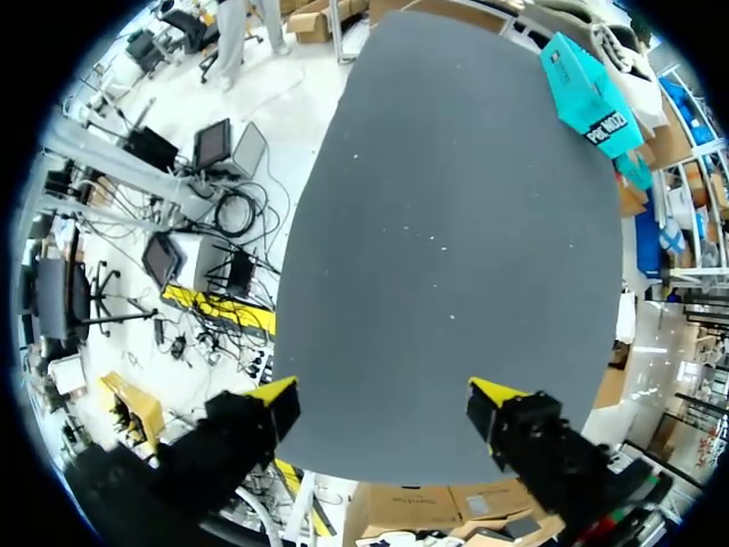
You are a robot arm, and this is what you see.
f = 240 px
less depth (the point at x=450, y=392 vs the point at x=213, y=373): the point at x=450, y=392
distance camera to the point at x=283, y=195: 38in
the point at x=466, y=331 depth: 13in
